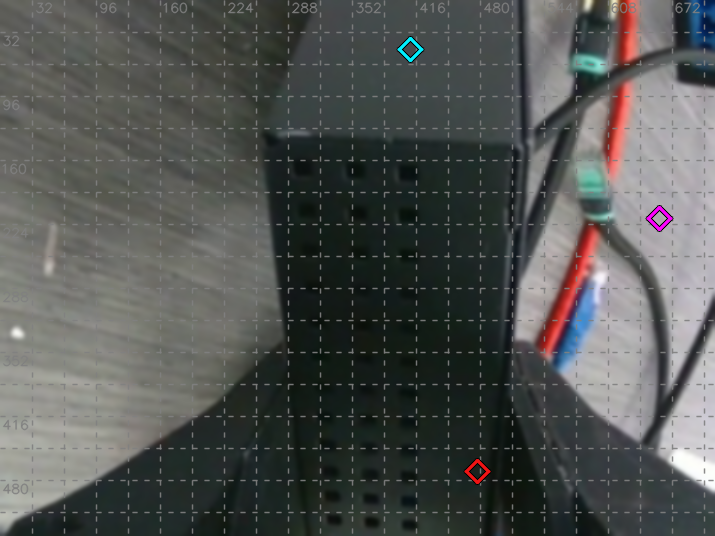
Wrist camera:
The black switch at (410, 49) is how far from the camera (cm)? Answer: Roughly 10.3 cm.
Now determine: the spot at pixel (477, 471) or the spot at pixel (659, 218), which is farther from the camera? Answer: The spot at pixel (659, 218).
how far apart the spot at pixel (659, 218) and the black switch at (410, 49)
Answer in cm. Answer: Roughly 37.1 cm.
